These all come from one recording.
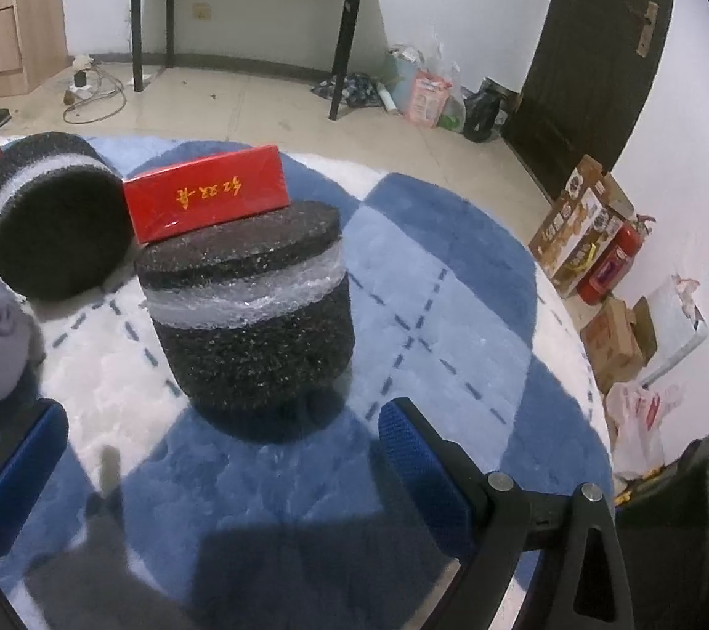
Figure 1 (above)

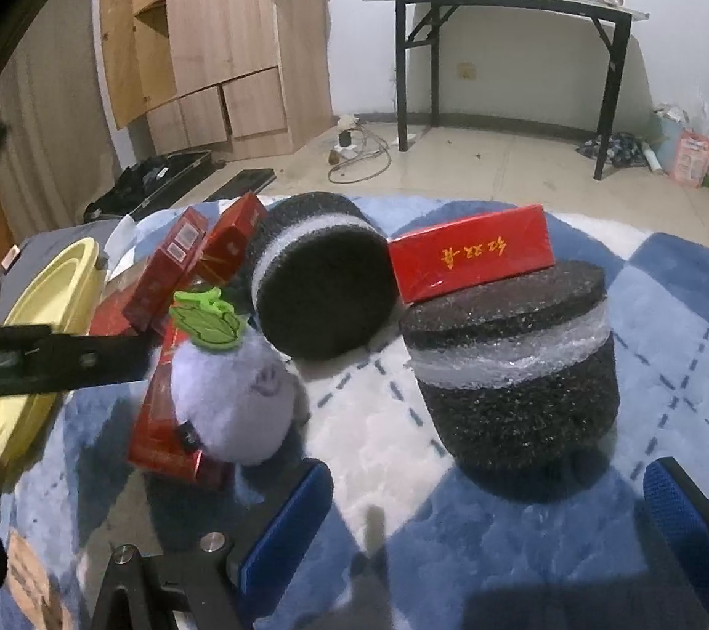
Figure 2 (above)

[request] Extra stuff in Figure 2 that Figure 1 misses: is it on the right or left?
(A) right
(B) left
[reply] B
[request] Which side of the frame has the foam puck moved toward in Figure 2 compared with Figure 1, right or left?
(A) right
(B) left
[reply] A
